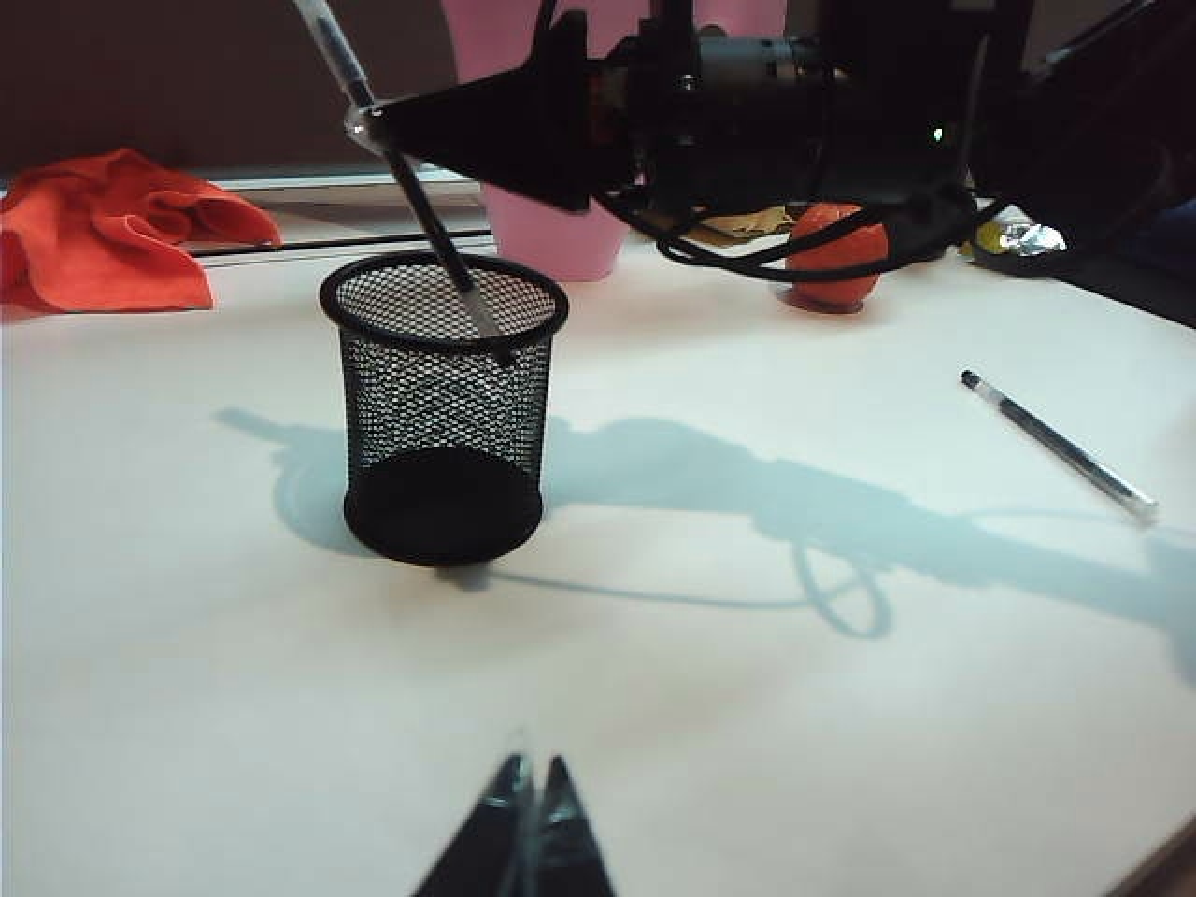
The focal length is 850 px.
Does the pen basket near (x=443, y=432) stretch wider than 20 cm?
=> no
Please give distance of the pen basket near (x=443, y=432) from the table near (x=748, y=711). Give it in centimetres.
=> 14.6
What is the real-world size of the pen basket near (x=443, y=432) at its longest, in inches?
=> 4.8
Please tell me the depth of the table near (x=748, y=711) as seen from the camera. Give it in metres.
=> 0.292
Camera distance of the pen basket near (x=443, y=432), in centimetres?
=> 31.1
